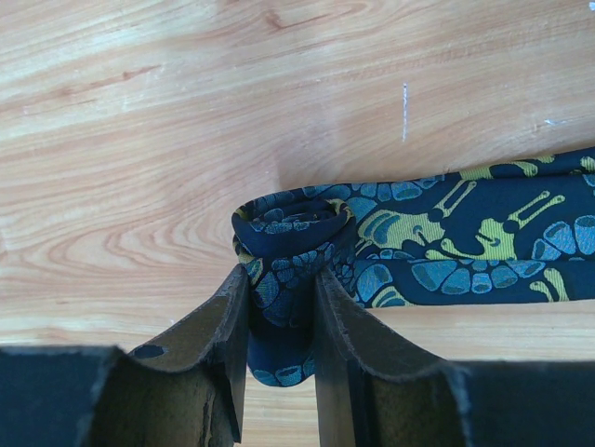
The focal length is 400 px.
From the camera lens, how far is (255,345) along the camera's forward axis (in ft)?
0.455

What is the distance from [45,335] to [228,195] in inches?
6.54

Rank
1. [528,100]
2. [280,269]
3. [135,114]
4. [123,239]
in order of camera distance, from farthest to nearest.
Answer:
[123,239] → [135,114] → [528,100] → [280,269]

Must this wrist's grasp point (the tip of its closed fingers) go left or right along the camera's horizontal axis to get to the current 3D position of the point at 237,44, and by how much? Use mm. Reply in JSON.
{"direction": "left", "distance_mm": 21}

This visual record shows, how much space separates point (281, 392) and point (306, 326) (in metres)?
0.104

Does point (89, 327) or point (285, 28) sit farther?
point (89, 327)

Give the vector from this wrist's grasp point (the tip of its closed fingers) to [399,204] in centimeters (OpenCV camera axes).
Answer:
(4.7, -2.7, 1.8)

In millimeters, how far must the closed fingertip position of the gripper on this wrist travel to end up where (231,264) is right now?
63

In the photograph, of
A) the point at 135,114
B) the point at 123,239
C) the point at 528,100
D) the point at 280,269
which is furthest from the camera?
the point at 123,239

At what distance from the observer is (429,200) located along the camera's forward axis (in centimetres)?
16.5

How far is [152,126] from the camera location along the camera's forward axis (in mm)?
194

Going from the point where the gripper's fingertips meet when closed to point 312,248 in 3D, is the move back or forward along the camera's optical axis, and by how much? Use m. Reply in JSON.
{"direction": "back", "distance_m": 0.018}

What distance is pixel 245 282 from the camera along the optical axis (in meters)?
0.123

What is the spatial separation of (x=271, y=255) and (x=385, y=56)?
95 mm

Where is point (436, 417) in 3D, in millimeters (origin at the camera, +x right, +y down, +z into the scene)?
(14, 19, 40)

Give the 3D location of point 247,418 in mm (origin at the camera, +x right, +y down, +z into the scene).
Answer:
(-29, 114, 233)

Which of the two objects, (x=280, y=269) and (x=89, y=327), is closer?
(x=280, y=269)

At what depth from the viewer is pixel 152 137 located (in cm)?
19.5

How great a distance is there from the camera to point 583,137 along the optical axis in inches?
6.08

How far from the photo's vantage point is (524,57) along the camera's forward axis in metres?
0.151

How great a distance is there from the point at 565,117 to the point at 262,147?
0.399 ft

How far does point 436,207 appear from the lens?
16.3 centimetres

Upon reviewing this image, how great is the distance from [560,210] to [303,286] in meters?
0.103

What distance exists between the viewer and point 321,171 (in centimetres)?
18.1

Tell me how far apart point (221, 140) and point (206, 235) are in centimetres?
4.9

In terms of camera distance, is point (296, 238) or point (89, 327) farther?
point (89, 327)

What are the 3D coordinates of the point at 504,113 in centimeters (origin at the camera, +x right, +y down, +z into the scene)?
(8.1, -4.3, 15.8)
